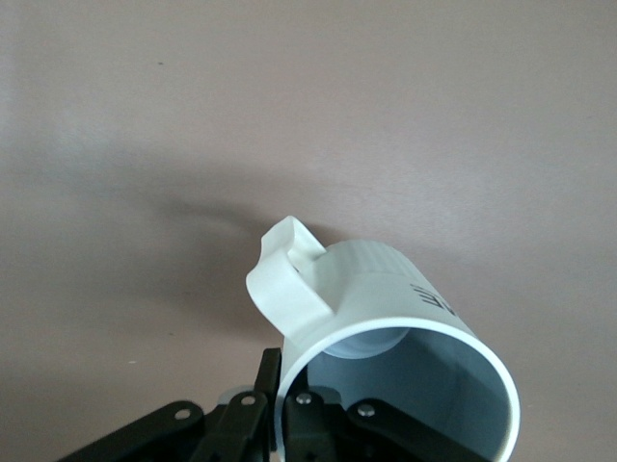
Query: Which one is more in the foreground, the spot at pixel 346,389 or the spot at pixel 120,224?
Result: the spot at pixel 346,389
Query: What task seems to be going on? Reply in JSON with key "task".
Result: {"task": "gripping a white cup by its rim"}
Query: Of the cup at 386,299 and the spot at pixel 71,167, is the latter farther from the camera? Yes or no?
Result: yes
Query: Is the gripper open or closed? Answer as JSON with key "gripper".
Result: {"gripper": "closed"}
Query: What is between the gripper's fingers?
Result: the cup's rim
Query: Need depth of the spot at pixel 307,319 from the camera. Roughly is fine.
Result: roughly 128 mm
